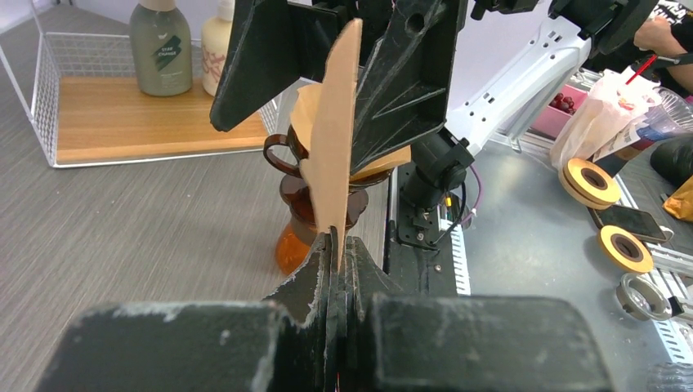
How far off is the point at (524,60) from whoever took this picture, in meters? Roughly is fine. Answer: The camera sees the point at (524,60) at a depth of 0.46 m.
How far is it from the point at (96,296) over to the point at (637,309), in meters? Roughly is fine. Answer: Taking depth into account, the point at (96,296) and the point at (637,309) are 0.77 m apart.
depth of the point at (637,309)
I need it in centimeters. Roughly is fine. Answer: The distance from the camera to the point at (637,309) is 56 cm.
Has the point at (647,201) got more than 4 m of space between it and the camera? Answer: no
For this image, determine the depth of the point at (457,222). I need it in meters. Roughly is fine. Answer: The point at (457,222) appears at a camera distance of 0.58 m.
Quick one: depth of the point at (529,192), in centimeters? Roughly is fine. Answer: The range from the camera to the point at (529,192) is 72 cm.
